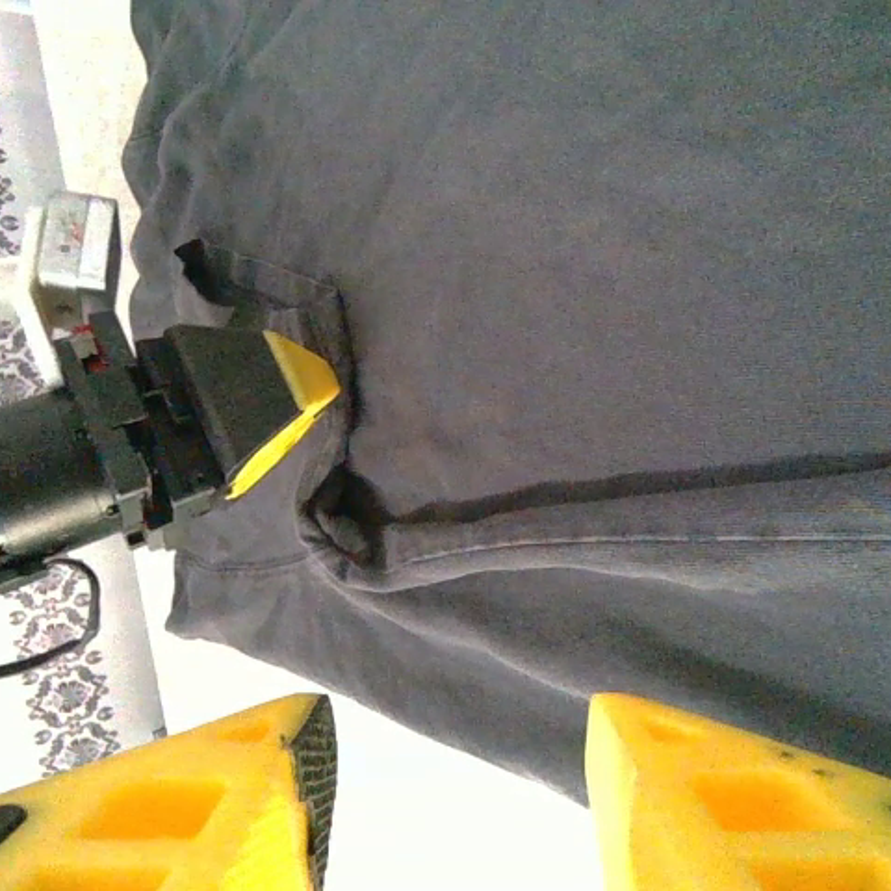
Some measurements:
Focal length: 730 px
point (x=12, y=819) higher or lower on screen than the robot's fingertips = lower
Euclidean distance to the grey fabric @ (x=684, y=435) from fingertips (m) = 0.13
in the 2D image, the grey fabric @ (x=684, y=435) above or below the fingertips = above
